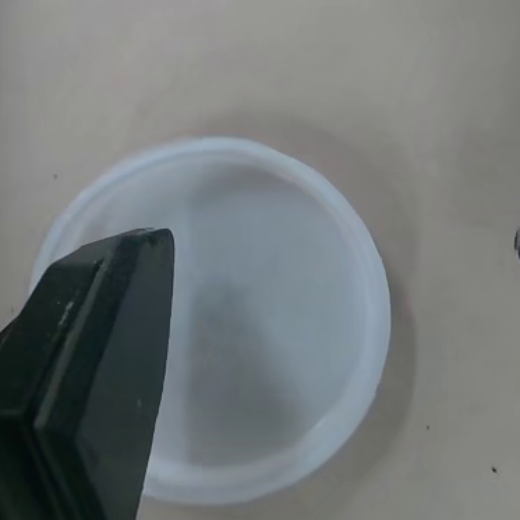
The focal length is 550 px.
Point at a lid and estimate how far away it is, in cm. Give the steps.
Position in the image: (223, 331)
Endpoints: (137, 154), (316, 469)
Size in pixels = √((316 − 137)² + (469 − 154)²) = 362 px
Physical size ≈ 7.3 cm
Depth = focal length × physical size / size in pixels = 550 × 7.3 / 362 = 11.1 cm
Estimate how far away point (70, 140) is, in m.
0.116
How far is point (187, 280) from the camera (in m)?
0.110
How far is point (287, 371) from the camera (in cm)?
10.7
